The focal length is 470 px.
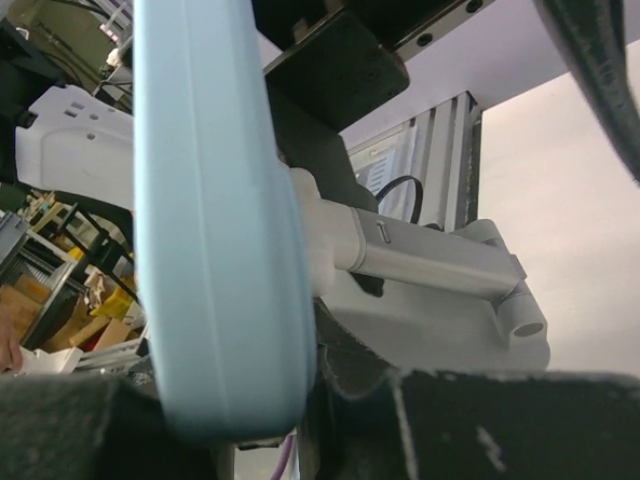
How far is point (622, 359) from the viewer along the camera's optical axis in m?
0.29

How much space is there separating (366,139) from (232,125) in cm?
62.2

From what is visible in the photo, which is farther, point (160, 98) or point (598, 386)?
point (160, 98)

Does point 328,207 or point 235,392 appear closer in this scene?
point 235,392

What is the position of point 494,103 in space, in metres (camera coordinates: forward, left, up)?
(0.587, -0.210, 0.166)

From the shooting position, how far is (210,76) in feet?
0.23

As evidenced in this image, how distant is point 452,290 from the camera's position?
153 millimetres

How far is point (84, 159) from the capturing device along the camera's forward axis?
0.29 metres

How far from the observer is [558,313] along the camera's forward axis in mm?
334

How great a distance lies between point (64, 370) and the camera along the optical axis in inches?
32.70

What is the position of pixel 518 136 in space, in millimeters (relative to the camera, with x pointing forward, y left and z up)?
(472, -191, 101)

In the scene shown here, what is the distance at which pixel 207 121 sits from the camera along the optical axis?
6.6 cm

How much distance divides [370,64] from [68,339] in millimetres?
3355

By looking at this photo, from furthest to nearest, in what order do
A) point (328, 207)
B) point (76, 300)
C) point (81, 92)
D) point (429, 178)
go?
point (76, 300) → point (429, 178) → point (81, 92) → point (328, 207)

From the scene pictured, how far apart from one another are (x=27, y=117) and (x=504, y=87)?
1.665 feet

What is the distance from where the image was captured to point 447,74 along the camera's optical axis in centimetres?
57.6

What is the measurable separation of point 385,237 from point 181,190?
3.39 inches

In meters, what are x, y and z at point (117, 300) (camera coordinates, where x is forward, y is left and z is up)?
(2.939, 1.332, -0.397)

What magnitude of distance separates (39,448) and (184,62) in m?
0.06

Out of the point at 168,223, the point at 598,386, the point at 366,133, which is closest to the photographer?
the point at 598,386

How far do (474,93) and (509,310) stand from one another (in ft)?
1.60

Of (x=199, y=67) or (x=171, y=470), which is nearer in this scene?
(x=171, y=470)

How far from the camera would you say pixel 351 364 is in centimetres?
8.2
